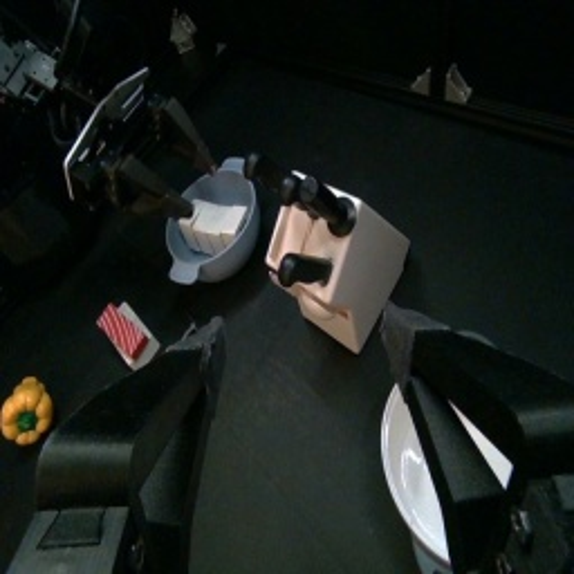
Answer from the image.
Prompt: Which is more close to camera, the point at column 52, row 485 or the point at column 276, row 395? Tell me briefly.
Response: The point at column 52, row 485 is nearer the lens.

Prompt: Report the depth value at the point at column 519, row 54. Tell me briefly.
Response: About 0.449 metres from the camera.

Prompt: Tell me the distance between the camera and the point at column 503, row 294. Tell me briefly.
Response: Roughly 0.376 metres from the viewpoint.

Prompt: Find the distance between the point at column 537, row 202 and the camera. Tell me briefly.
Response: It's about 0.416 metres away.

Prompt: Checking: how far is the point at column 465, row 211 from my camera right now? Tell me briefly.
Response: 0.440 metres or so.

